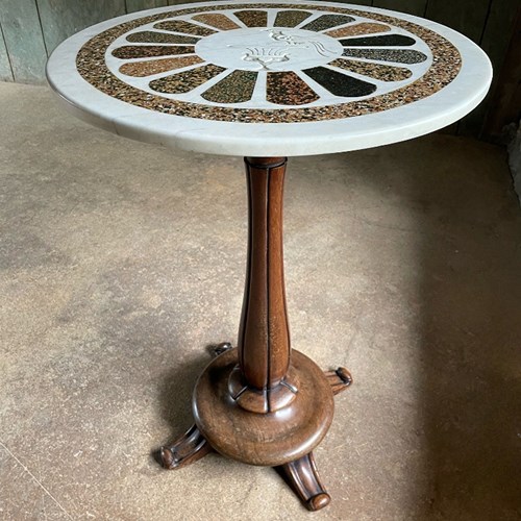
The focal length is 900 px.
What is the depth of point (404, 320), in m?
1.955
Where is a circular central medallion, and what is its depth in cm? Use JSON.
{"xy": [269, 49], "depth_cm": 149.0}
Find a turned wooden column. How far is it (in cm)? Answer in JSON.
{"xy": [265, 297], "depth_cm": 151.3}
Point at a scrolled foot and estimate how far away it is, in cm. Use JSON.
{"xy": [306, 482], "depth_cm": 157.8}
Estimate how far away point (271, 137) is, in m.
1.195
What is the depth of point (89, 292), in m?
2.031
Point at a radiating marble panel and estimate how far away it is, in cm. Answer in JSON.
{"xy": [388, 55], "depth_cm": 146.1}
